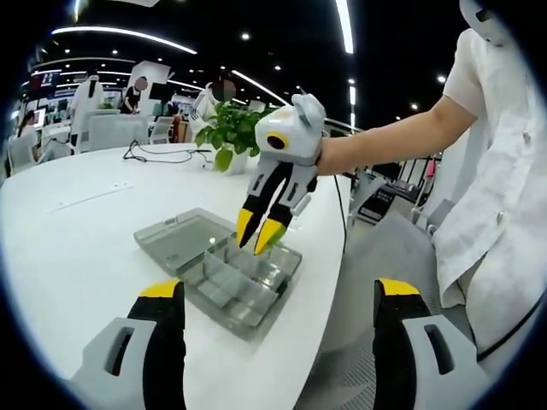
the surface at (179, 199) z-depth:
42 cm
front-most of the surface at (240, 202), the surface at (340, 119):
the surface at (240, 202)
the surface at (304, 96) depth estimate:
19 cm
